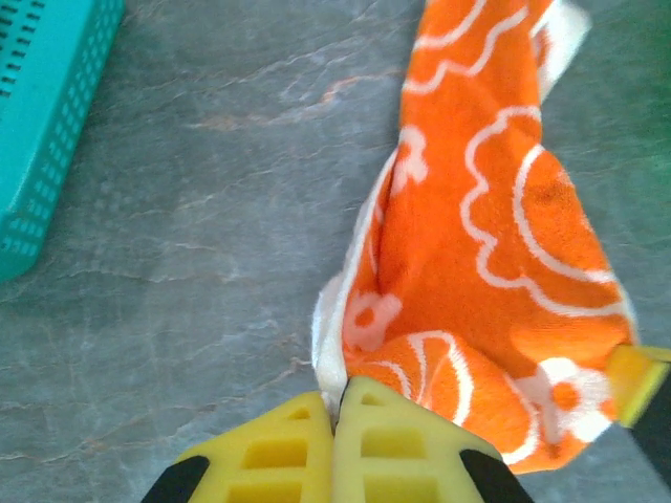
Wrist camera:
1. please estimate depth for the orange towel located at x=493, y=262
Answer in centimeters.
The depth is 25.7 centimeters.
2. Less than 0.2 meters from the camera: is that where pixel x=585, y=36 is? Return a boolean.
False
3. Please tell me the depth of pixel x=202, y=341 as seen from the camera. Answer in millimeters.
252 millimeters.
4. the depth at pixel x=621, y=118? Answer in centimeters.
The camera is 32.0 centimeters from pixel x=621, y=118.
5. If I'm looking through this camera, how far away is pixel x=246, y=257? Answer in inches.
Pixel x=246, y=257 sits about 10.3 inches away.
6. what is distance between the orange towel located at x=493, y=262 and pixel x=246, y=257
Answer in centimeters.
They're about 15.5 centimeters apart.
